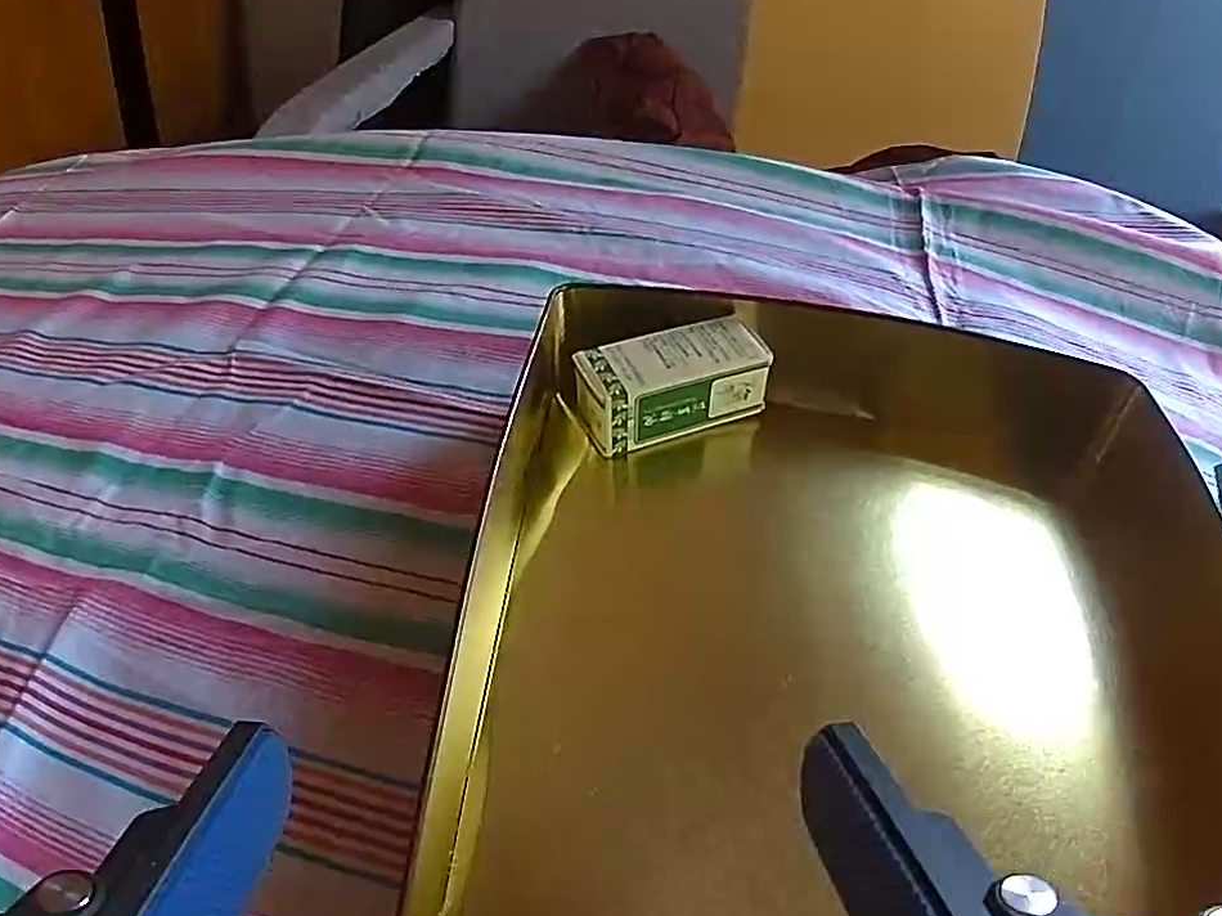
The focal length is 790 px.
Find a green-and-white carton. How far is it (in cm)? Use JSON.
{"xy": [674, 394], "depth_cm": 28.9}
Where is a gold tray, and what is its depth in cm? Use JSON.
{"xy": [1205, 516], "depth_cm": 22.9}
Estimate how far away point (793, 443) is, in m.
0.318
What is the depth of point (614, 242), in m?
0.428
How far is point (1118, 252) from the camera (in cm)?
43.2
